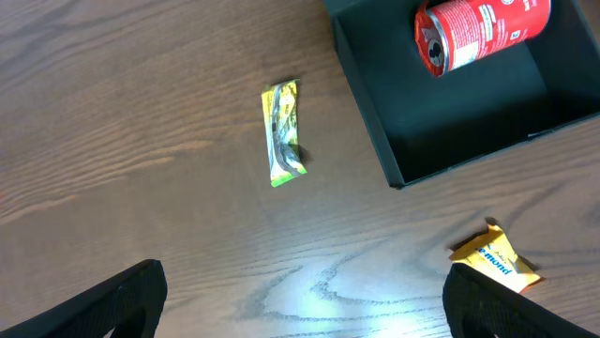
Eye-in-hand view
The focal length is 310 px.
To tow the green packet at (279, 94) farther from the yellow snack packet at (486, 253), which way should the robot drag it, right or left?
left
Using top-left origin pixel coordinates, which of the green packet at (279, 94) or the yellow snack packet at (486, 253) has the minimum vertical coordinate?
the green packet
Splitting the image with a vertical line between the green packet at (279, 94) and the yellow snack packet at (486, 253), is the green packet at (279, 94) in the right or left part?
left
